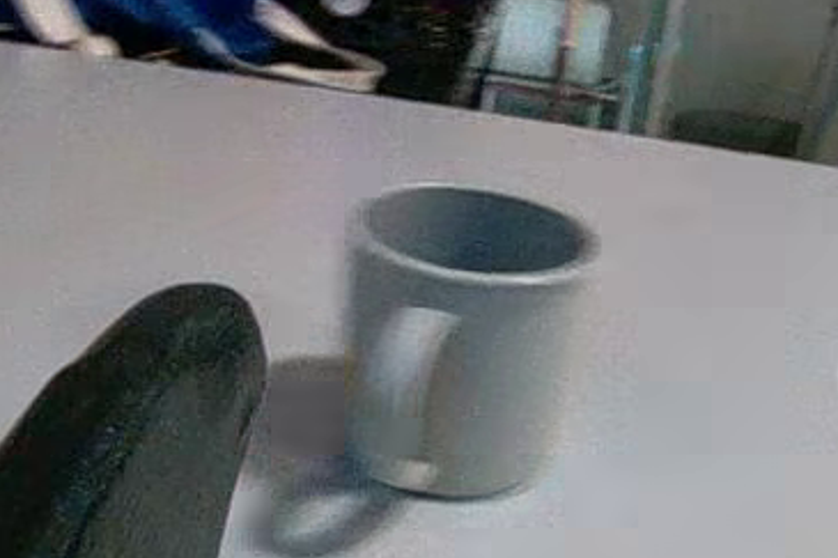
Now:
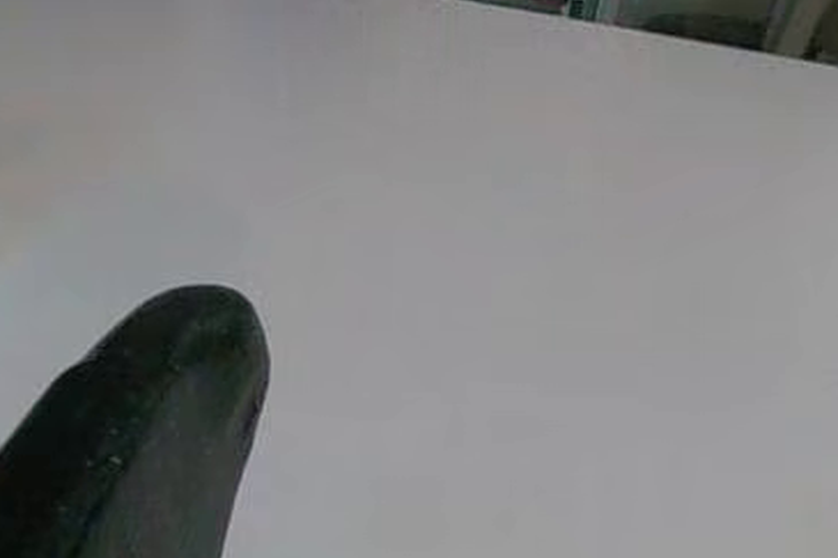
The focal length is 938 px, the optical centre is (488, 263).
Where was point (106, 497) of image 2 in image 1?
on the gripper
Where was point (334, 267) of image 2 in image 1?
[814, 421]
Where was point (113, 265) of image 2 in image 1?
[656, 428]
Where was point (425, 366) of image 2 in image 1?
out of view
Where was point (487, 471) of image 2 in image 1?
out of view
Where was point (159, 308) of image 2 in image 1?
on the gripper
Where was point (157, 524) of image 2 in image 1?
on the gripper
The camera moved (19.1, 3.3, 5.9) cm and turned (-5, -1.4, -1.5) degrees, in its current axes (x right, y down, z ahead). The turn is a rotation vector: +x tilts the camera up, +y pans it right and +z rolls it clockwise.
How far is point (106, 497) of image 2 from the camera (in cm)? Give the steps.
Same point in image 1: it moves with the camera, so can't triangulate
Depth ≈ 6.5 cm
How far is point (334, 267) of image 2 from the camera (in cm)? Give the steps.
Same point in image 1: (814, 421)
Lens distortion: small
Without the rotation = (814, 421) rotated by (5, 1.4, 1.5) degrees = (833, 348)
Parallax in x = 833 − 334 = 499 px
Pixels from centre = 833 − 488 = 345 px
Depth = (focal length × move right − pixels from centre × move ahead) / parallax = (938 × 19.1 − 345 × 5.9) / 499 = (17915.8 − 2035.5) / 499 = 15880.3 / 499 = 31.8 cm
